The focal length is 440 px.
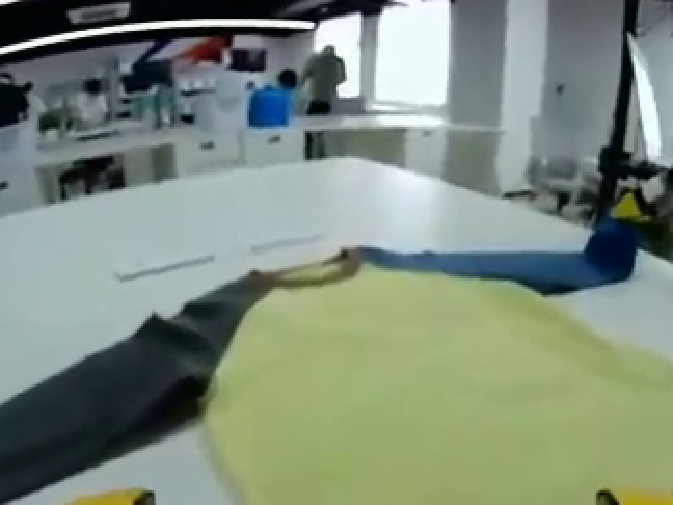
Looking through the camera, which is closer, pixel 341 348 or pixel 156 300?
pixel 341 348

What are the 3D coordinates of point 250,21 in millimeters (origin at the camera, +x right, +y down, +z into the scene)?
(-1295, -3386, 5736)

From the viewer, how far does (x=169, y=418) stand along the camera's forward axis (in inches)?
10.68

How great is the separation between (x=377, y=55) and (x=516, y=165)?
2.719 meters

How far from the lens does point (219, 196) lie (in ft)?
2.851

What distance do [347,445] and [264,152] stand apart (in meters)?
2.418

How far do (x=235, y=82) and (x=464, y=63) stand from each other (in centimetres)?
262.1

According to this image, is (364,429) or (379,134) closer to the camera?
(364,429)

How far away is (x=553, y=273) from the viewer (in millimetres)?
487

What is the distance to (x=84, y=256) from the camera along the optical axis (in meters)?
0.574

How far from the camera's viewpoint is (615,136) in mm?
790

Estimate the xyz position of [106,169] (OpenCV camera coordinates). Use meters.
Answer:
(-2.465, -0.955, 4.241)

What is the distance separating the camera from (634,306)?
0.422m

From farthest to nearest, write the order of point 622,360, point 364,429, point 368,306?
point 368,306 → point 622,360 → point 364,429

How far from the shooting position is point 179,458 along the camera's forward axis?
0.781 ft

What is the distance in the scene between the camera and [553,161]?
10.222 feet

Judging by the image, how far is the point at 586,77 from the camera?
3.971 m

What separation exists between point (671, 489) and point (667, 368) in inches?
6.04

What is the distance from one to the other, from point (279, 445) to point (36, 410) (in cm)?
19.3

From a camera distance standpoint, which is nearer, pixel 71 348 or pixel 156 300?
pixel 71 348

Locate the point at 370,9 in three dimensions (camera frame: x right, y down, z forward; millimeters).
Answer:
(403, -3436, 5517)

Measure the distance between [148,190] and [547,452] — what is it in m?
0.976

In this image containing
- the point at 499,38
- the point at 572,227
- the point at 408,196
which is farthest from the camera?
the point at 499,38
